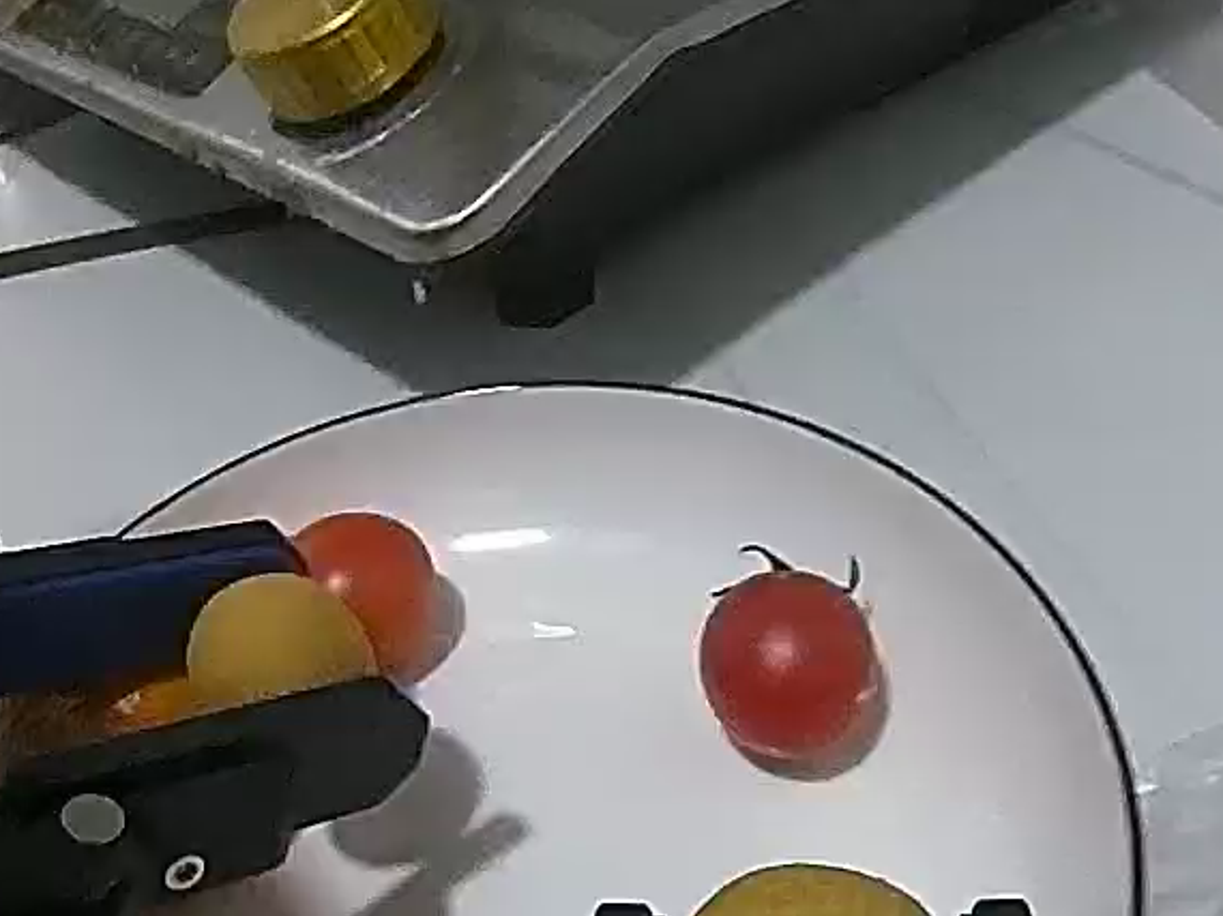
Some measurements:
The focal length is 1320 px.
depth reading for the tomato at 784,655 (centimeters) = 19
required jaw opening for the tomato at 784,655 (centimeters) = 3
